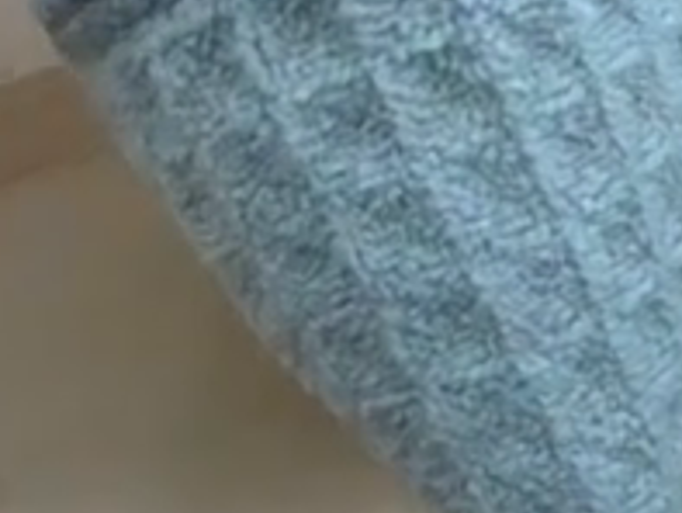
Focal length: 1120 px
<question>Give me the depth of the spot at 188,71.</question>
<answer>8 cm</answer>
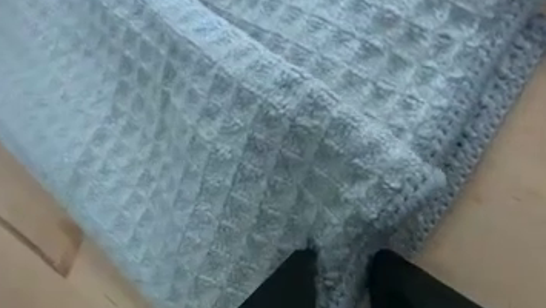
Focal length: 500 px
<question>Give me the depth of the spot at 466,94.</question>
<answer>10 cm</answer>
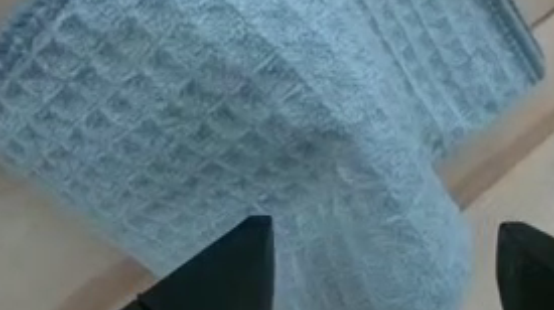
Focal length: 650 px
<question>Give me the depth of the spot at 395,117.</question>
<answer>14 cm</answer>
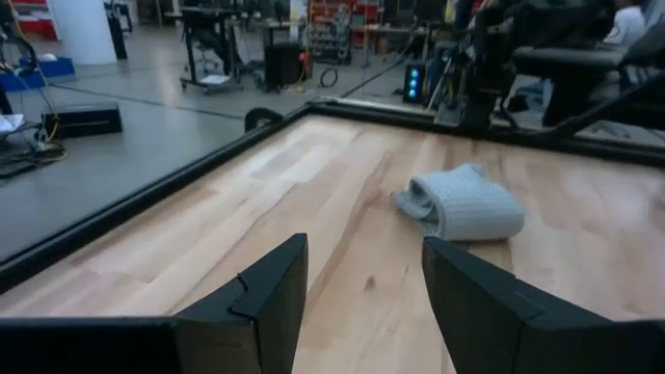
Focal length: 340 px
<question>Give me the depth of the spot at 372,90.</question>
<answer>296 cm</answer>
